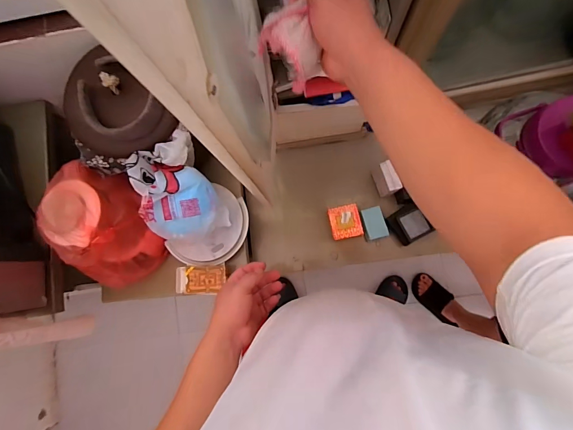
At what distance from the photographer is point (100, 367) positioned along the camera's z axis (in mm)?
1393

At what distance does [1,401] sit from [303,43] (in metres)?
1.669

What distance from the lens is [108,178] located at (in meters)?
0.614

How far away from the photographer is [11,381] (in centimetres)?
125.8

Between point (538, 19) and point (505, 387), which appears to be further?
point (538, 19)

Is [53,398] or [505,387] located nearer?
[505,387]

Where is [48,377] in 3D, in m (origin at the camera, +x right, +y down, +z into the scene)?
(-1.008, 0.687, 1.369)

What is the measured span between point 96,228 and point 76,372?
1.170 metres

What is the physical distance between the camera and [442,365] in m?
0.257

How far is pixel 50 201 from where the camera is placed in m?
0.532

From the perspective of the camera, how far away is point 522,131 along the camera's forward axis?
55.0 cm

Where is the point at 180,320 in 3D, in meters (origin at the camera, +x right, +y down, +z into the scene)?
(-0.466, 0.460, 1.440)

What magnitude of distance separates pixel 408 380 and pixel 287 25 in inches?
13.45

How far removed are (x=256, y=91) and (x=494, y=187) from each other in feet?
0.879

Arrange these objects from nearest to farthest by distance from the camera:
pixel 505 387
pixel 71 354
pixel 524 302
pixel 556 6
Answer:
pixel 505 387 → pixel 524 302 → pixel 556 6 → pixel 71 354

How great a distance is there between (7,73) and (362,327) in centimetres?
87.2

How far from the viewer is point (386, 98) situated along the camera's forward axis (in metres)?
0.329

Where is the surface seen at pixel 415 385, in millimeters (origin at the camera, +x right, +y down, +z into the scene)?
(86, 114, 226)

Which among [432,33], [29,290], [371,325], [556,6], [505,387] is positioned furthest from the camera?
[556,6]

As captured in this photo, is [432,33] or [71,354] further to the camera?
[71,354]

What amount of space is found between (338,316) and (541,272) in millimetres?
190

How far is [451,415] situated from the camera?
0.197m

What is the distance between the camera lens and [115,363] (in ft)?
4.660
